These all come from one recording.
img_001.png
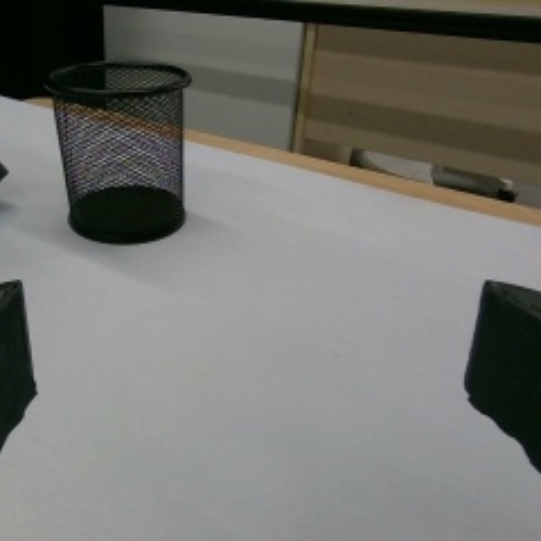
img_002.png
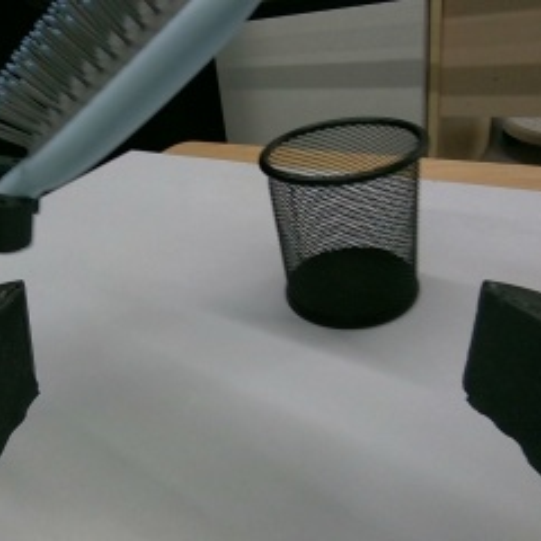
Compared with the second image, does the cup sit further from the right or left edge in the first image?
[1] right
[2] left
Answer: [1] right
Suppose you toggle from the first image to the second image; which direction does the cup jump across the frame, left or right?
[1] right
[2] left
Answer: [1] right
